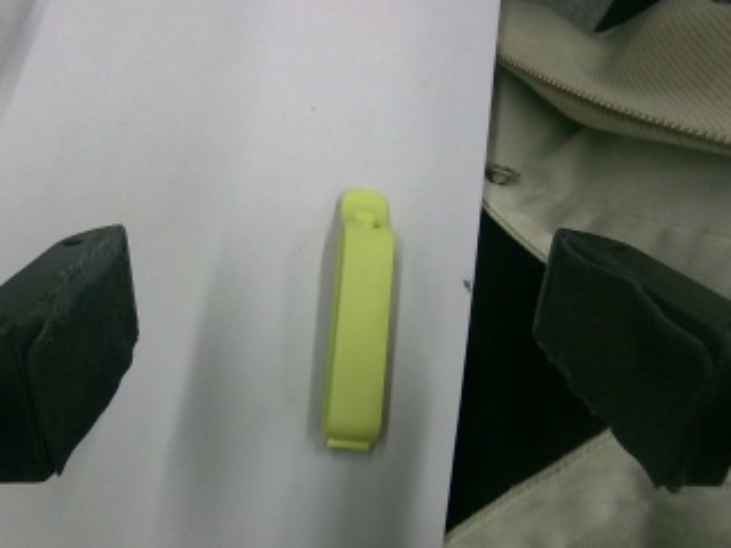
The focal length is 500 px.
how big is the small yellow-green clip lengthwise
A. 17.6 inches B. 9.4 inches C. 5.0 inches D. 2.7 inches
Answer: D
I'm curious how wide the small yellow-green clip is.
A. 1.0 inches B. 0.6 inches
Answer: B
